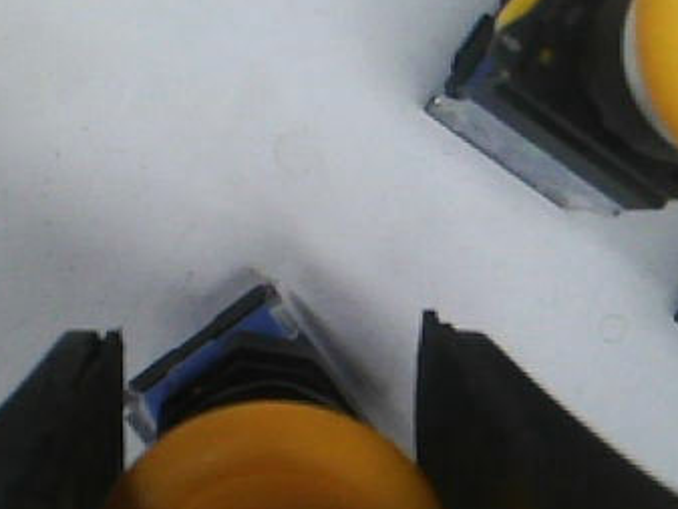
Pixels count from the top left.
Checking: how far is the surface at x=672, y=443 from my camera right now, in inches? 7.7 inches
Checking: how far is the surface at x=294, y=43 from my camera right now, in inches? 6.9 inches
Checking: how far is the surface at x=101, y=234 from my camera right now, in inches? 6.6 inches
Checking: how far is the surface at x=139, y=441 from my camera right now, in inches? 6.6 inches
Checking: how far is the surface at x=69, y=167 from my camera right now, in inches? 6.6 inches
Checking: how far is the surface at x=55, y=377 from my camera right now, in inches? 4.3 inches
